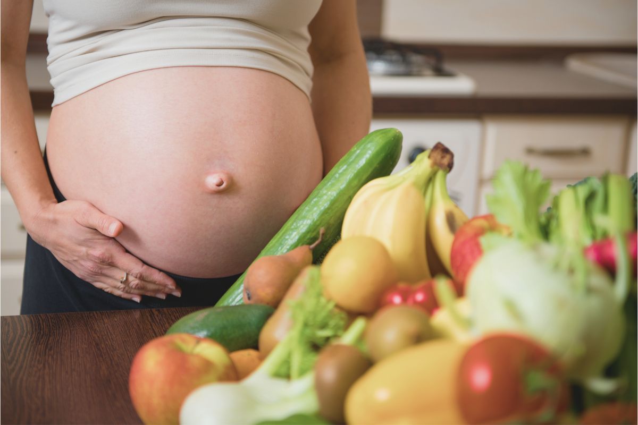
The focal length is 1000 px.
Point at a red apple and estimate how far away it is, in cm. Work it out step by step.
Location: (471, 244)
Edge pixels: (454, 279), (490, 214)
Apparent size = √((490 − 454)² + (279 − 214)²) = 74 px
True size ≈ 7.0 cm
Distance from the camera = focal length × true size ÷ apparent size = 1000 × 7.0 ÷ 74 = 94.6 cm
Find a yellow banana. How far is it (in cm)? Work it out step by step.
Location: (399, 212)
Edge pixels: (400, 278), (438, 143)
Apparent size = √((438 − 400)² + (278 − 143)²) = 140 px
True size ≈ 14.6 cm
Distance from the camera = focal length × true size ÷ apparent size = 1000 × 14.6 ÷ 140 = 104.3 cm
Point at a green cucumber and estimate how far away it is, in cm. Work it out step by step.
Location: (330, 201)
Edge pixels: (224, 305), (398, 130)
Apparent size = √((398 − 224)² + (305 − 130)²) = 247 px
True size ≈ 29.1 cm
Distance from the camera = focal length × true size ÷ apparent size = 1000 × 29.1 ÷ 247 = 117.8 cm
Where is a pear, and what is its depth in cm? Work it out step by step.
Location: (275, 274)
Edge pixels: (243, 300), (323, 230)
Apparent size = √((323 − 243)² + (300 − 230)²) = 106 px
True size ≈ 10.8 cm
Distance from the camera = focal length × true size ÷ apparent size = 1000 × 10.8 ÷ 106 = 101.9 cm
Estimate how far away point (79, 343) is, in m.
1.056
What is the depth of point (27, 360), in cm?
101.5
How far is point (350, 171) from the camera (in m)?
1.187
